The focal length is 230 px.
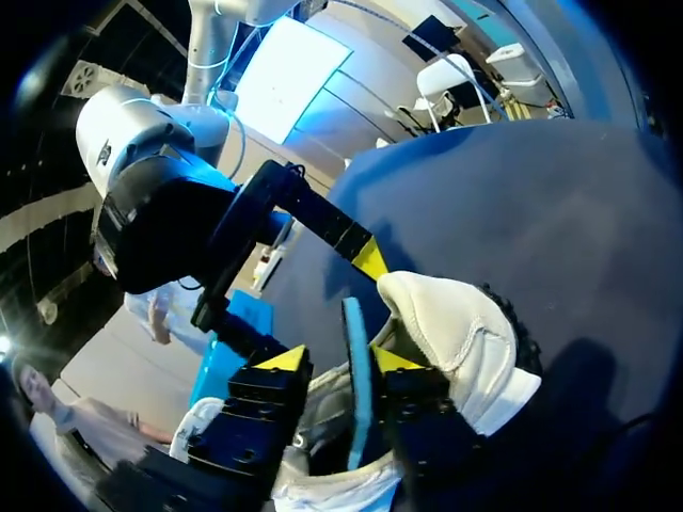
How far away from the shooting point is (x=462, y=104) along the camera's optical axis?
68.22 inches

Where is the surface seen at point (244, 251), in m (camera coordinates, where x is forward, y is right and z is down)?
(0.136, -0.061, -0.006)

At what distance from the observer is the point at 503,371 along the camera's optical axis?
0.073 m

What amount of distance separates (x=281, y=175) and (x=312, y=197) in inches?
0.90

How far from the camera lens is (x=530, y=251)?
0.140 metres

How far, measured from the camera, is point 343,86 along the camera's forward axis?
1.604 m

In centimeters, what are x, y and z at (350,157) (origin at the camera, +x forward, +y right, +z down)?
(199.6, 10.2, -99.0)

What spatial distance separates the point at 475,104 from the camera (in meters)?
1.617

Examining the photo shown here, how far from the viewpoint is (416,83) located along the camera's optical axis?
5.457ft

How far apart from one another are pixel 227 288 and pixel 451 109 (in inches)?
78.78

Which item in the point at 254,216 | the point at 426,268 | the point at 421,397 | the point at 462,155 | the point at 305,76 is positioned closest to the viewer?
the point at 421,397

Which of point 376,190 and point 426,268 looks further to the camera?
point 376,190

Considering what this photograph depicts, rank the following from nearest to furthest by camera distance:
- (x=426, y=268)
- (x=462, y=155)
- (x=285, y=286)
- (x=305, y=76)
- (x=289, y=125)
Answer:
1. (x=426, y=268)
2. (x=462, y=155)
3. (x=285, y=286)
4. (x=305, y=76)
5. (x=289, y=125)

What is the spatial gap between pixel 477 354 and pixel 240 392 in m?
0.093

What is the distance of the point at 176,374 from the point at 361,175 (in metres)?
2.183

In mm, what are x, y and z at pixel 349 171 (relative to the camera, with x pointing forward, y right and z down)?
(846, 38, -356)

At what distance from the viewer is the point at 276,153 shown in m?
1.941

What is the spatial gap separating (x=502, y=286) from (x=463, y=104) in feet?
8.586

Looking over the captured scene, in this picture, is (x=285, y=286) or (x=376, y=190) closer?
(x=376, y=190)

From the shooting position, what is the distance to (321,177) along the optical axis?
215.7 cm

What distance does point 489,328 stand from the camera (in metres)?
0.077

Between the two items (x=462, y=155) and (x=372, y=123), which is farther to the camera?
(x=372, y=123)

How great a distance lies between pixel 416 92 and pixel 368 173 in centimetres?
194.5
